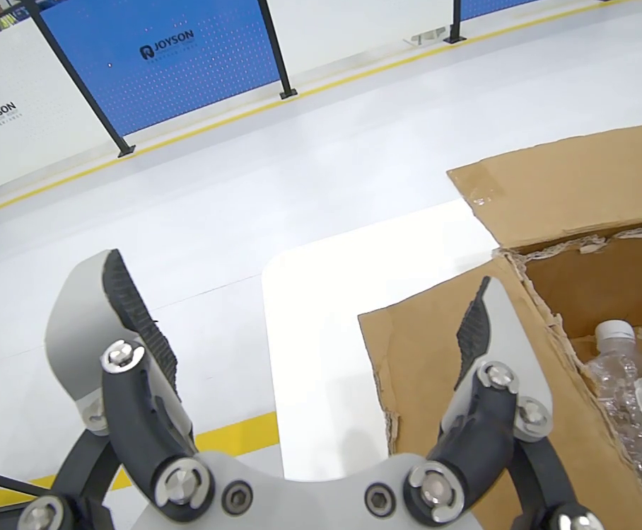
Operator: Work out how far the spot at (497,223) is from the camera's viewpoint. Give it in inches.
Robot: It's about 10.4 inches away.
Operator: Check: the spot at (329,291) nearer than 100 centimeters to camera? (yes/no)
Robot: yes
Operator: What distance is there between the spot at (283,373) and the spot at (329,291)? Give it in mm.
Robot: About 126 millimeters apart.
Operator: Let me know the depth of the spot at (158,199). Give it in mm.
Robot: 2040 millimeters or so.
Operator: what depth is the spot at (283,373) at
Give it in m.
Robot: I'd say 0.390 meters.
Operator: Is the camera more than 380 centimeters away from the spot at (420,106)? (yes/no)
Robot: no
